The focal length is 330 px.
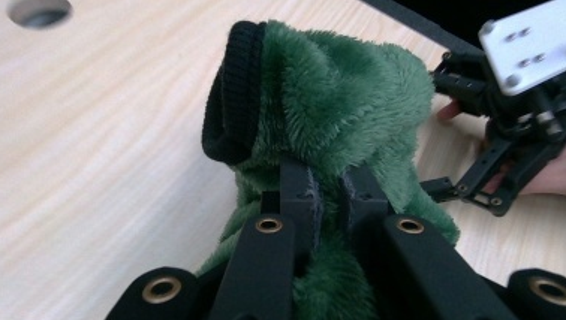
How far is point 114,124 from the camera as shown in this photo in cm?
25.7

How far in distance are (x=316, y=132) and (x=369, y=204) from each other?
0.083ft

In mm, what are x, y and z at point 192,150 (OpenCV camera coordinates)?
(-71, -8, 257)

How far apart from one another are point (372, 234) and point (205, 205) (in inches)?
6.95

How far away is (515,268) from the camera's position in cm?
25.2

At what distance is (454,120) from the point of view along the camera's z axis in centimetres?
31.8

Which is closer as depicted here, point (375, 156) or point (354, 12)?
point (375, 156)

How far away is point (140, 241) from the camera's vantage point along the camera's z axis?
21.8cm

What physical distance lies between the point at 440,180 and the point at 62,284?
0.851 feet

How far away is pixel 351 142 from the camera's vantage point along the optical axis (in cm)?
9.1

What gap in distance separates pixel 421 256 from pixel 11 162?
0.903 feet

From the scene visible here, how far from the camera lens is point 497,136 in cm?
22.4

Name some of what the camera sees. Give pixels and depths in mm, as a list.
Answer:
- black ribbed cuff (231, 99): 95 mm

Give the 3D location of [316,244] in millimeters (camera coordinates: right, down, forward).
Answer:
(9, 22, 83)

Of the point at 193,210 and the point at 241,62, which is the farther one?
the point at 193,210

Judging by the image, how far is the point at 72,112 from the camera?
0.841 ft

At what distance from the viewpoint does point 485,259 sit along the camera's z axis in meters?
0.25

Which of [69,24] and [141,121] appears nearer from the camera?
[141,121]
